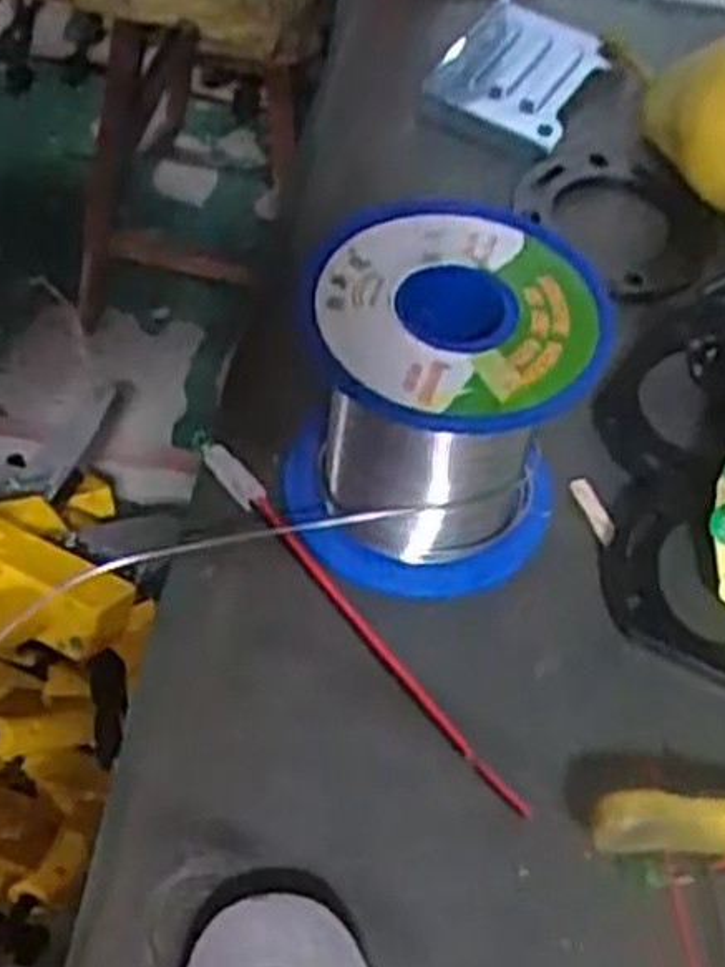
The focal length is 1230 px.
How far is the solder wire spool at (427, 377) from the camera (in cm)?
28.3
